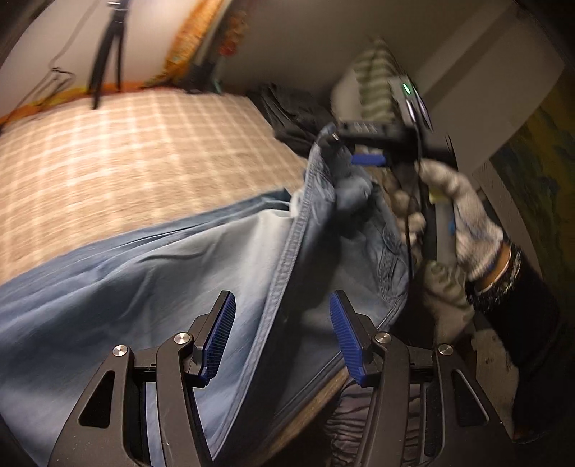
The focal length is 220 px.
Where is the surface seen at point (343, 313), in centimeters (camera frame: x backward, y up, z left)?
(-9.9, -3.7, -2.9)

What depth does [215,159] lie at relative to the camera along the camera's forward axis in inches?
10.95

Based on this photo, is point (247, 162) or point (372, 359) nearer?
point (372, 359)

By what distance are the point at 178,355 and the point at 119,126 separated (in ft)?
1.10

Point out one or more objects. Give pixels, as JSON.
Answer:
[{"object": "pants", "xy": [151, 273]}]

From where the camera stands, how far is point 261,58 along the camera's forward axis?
361 millimetres

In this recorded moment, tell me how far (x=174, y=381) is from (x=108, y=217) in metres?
0.19

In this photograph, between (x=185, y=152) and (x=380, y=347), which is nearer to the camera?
(x=380, y=347)

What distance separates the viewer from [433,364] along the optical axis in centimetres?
6.2

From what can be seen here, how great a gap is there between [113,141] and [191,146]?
0.389ft

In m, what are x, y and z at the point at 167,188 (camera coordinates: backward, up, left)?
(-0.216, 0.056, 0.130)

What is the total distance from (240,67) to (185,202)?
1.193ft

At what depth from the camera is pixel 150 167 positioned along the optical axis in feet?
0.72

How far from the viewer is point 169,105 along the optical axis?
12.01 inches

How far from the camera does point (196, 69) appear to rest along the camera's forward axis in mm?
316

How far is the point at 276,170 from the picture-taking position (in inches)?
12.90

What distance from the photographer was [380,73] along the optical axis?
44.8 cm

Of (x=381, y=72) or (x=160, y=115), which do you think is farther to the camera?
(x=381, y=72)
